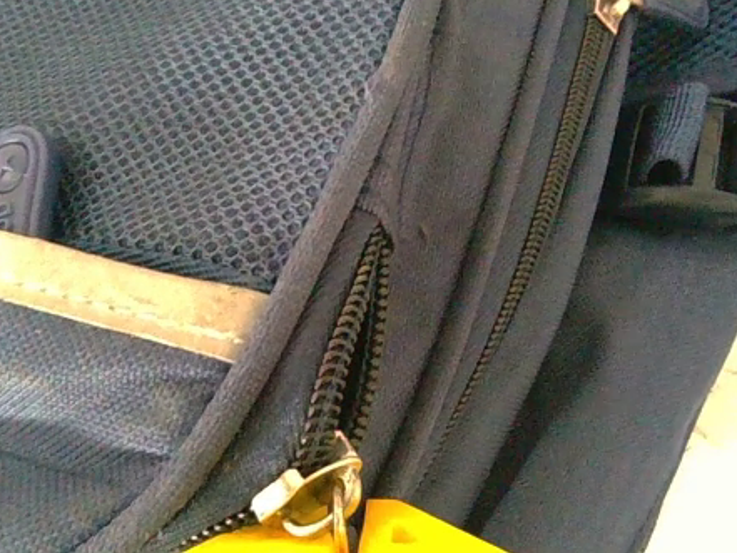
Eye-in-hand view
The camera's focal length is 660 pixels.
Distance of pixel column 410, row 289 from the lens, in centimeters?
approximately 9.7 centimetres
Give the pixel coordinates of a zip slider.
column 299, row 493
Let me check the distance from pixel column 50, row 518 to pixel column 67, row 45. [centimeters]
approximately 7.2 centimetres
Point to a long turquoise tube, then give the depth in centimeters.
I can't answer that: there isn't a long turquoise tube in the photo.
